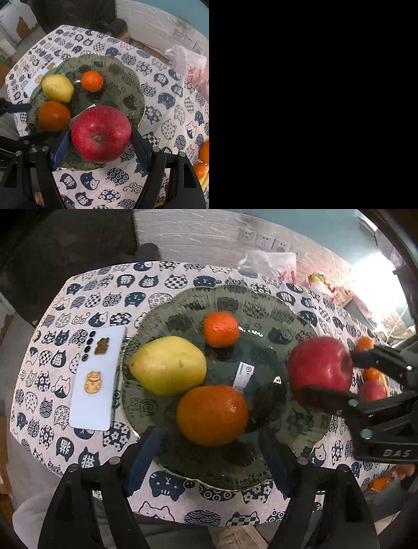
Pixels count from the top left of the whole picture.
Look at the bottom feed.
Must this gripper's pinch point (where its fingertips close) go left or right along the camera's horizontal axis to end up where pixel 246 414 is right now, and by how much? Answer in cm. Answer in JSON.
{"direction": "right", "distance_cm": 3.6}

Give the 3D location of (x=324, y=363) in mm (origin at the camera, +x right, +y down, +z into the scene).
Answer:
(93, -17, 102)

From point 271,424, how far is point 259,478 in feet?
0.25

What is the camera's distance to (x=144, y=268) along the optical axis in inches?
9.12

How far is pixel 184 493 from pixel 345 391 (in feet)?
0.57

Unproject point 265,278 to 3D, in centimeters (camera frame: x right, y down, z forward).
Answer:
(11.1, -20.7, 24.6)

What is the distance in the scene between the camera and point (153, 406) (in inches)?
7.08

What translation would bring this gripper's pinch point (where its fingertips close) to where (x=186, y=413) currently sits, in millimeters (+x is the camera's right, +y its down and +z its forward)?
(-18, -11, 2)

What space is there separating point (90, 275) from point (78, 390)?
28.1 cm

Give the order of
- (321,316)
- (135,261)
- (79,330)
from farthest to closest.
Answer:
(135,261), (321,316), (79,330)

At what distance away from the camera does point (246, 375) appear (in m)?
0.20

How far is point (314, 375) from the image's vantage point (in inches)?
4.24

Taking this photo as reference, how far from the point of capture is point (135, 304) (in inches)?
8.99

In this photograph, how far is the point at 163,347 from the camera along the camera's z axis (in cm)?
14.6

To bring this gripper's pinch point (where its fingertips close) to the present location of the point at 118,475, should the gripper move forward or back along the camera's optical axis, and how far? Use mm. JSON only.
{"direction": "back", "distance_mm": 66}

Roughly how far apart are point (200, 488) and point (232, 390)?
0.363 ft

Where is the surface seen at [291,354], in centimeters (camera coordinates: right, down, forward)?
(7.9, -3.0, 13.5)

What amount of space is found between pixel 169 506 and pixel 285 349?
254 mm

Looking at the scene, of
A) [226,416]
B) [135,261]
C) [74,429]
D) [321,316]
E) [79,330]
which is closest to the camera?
[226,416]

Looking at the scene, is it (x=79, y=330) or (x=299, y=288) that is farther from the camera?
(x=299, y=288)

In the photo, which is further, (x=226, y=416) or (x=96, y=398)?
(x=96, y=398)

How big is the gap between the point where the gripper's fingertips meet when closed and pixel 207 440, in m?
0.01

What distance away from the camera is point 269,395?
0.20 m

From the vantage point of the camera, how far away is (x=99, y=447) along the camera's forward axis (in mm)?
154

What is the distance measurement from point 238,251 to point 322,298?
1.881 ft

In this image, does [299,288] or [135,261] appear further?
[135,261]

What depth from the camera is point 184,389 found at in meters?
0.16
